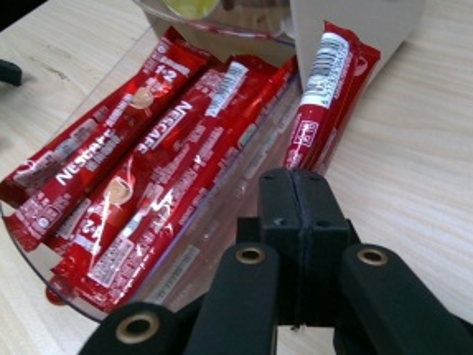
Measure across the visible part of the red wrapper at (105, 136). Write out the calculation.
True size: about 14.6 cm
Edge pixels: (14, 238), (188, 46)
Size in pixels = sqrt((188 - 14)^2 + (238 - 46)^2) = 259 px
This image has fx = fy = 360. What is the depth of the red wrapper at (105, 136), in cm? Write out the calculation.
Depth = focal length * true size / size in pixels = 360 * 14.6 / 259 = 20.3 cm
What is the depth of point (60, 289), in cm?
16.6
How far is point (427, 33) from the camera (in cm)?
28.9
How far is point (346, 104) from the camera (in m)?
0.126
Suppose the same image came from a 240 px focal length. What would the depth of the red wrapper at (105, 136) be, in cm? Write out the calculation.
Depth = focal length * true size / size in pixels = 240 * 14.6 / 259 = 13.5 cm
